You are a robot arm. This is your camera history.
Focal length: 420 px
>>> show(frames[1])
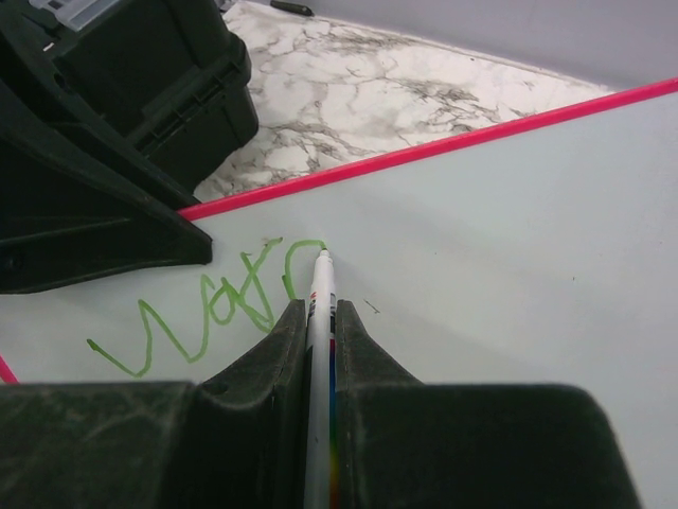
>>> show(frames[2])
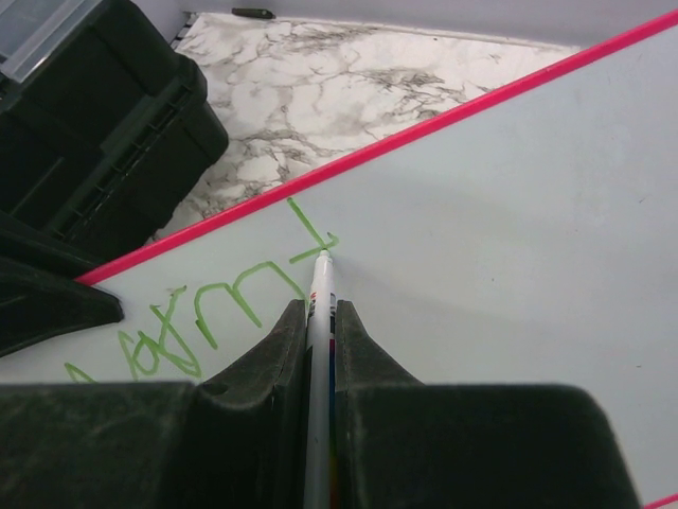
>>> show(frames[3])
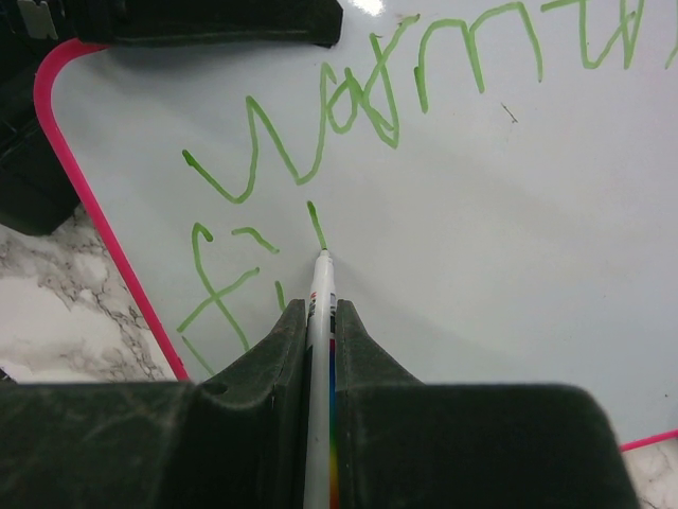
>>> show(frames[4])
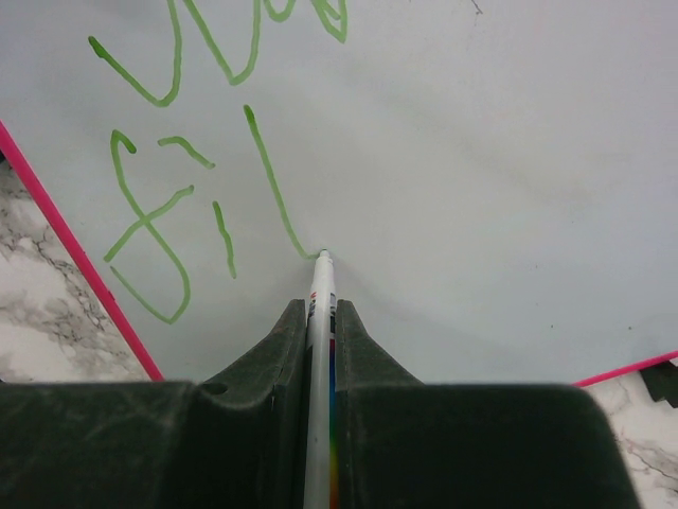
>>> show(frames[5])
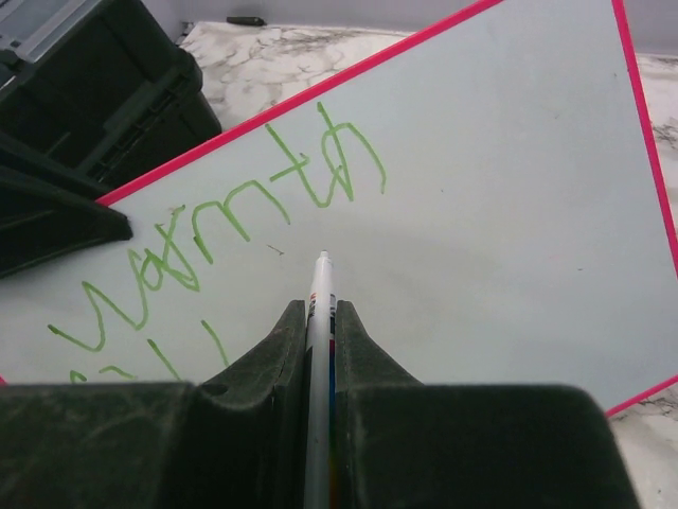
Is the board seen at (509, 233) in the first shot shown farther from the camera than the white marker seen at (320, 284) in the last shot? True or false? true
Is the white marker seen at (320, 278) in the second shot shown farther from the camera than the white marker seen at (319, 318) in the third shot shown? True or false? true
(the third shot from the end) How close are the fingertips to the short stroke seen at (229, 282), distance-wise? approx. 0.06 m
